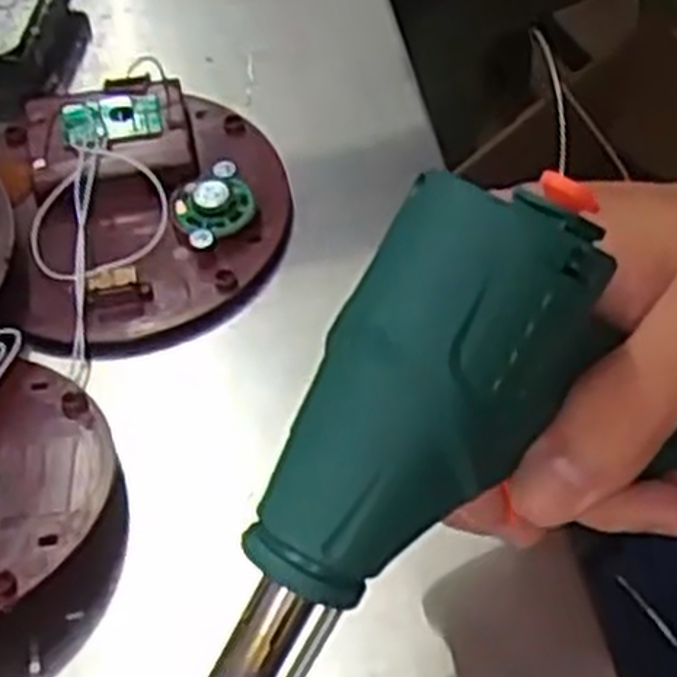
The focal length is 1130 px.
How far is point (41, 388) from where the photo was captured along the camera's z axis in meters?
0.372

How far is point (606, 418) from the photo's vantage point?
23.7 centimetres

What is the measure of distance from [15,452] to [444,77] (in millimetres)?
796

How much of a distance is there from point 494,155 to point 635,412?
2.549 ft

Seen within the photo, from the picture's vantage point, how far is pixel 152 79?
17.38 inches

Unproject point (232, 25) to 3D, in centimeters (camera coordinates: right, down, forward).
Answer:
(-4.6, -13.6, 49.7)

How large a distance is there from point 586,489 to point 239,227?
20.1 cm

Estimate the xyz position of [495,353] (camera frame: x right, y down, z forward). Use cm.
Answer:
(2.9, 0.3, 21.0)

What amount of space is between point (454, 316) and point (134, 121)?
24.9 cm

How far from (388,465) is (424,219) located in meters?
0.048

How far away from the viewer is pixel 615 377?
0.784 ft

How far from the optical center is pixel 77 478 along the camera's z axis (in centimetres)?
34.6

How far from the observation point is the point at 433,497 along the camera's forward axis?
218 millimetres

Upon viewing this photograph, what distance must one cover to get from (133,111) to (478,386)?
0.840 ft

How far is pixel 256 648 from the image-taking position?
0.226m

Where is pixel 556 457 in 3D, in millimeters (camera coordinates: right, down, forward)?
(46, 25, 238)

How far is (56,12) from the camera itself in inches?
18.88

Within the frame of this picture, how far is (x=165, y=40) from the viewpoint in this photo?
1.590 feet
